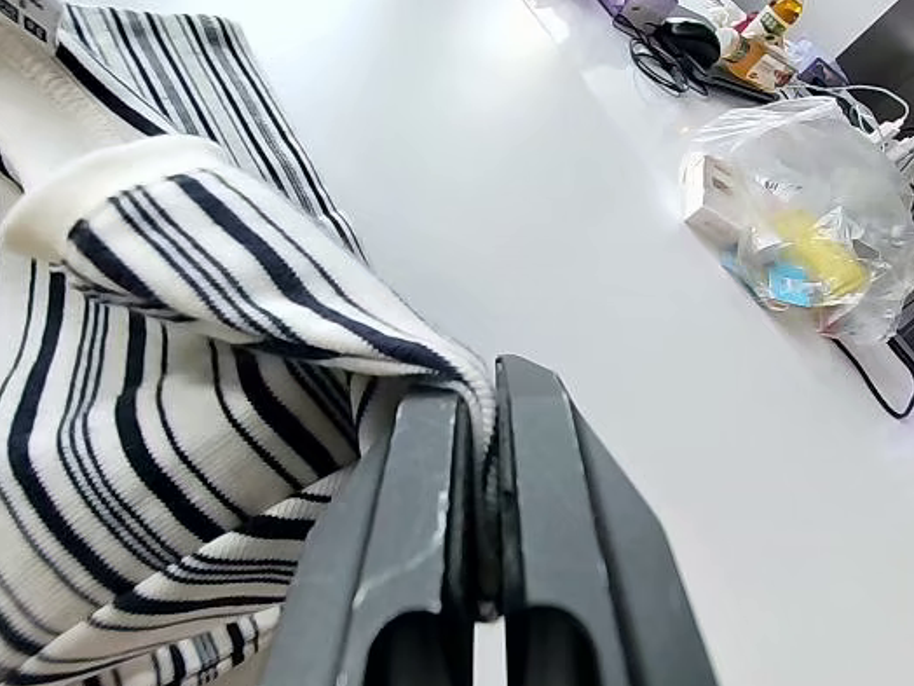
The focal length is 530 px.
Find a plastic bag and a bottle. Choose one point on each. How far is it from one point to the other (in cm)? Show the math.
Plastic bag: at (827, 246), depth ≈ 48.9 cm
Bottle: at (780, 14), depth ≈ 81.9 cm
Gap in the image plane ≈ 43.8 cm
Depth gap = 81.9 − 48.9 = 33.0 cm
Distance = √(gap in the image plane² + depth gap²) = √(43.8² + 33.0²) = 54.8 cm
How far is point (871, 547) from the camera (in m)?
0.371
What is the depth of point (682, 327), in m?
0.403
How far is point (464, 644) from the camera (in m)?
0.061
